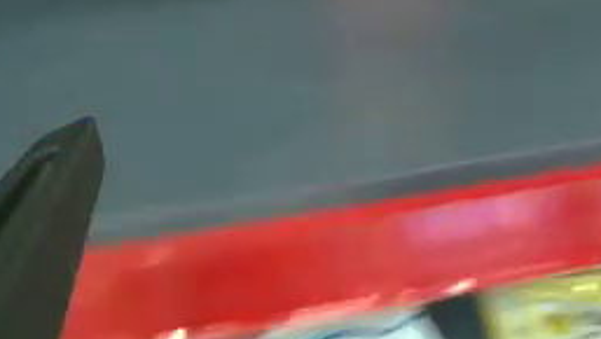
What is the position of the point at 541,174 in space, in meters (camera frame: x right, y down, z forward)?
(0.089, 0.002, 0.277)

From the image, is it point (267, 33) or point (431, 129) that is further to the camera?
point (267, 33)

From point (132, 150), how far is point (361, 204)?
0.295ft

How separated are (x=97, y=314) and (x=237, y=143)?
8.0cm

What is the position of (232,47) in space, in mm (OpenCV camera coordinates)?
(-29, -53, 339)

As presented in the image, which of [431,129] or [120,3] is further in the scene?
[120,3]

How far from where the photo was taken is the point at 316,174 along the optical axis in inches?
10.88

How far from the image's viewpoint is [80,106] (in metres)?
0.32

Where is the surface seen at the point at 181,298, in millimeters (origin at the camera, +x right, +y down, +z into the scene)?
(-41, 45, 267)

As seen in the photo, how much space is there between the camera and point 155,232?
262 millimetres

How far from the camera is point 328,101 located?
12.08 inches

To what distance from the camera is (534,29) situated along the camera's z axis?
0.34m

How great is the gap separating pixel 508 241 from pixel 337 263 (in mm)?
64

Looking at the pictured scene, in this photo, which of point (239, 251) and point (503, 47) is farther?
point (503, 47)

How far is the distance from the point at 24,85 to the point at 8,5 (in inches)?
2.68

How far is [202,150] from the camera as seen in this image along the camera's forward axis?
0.29 m

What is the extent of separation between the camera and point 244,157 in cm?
28.6

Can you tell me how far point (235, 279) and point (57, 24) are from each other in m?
0.17

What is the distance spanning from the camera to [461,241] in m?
0.28

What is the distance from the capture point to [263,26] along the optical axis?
35.0cm

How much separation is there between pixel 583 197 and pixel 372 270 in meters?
0.08
